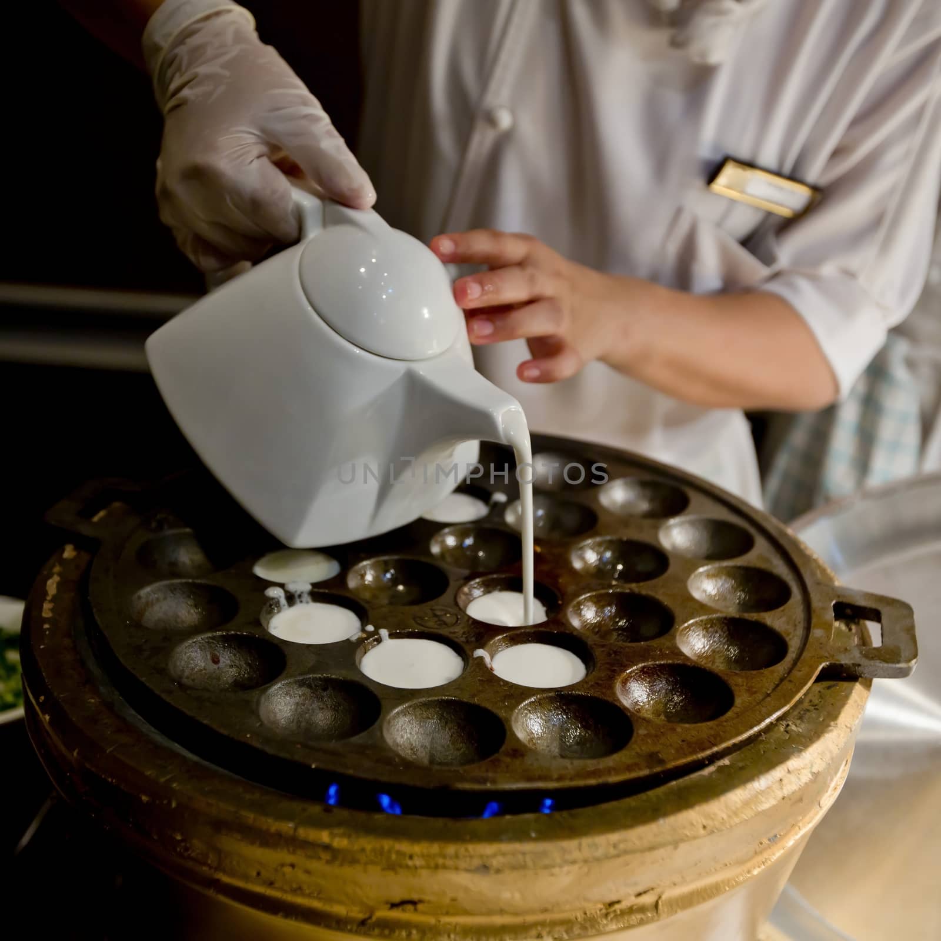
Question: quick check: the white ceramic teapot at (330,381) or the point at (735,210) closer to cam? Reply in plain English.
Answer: The white ceramic teapot at (330,381) is closest.

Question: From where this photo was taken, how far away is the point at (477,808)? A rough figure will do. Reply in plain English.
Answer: About 52 cm from the camera.

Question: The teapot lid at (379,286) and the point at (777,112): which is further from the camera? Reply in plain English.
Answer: Probably the point at (777,112).

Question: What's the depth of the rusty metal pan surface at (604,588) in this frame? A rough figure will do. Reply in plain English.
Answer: I'd say 66 cm.

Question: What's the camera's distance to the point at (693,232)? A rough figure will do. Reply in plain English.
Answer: About 86 cm from the camera.

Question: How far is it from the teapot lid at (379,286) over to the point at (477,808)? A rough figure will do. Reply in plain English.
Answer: Just about 23 cm.

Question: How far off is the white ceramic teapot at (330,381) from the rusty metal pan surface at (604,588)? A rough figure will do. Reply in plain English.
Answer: Best guess: 17 cm.

